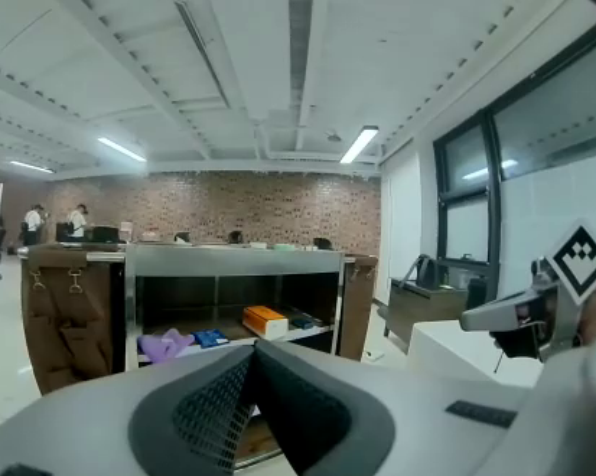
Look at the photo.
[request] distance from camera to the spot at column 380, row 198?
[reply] 4.433 metres
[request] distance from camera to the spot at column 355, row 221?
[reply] 4.351 metres
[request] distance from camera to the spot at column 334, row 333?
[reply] 0.866 metres
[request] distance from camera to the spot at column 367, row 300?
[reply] 1.050 metres
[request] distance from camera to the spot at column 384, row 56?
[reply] 1.809 metres
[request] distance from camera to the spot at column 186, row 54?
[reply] 1.571 metres
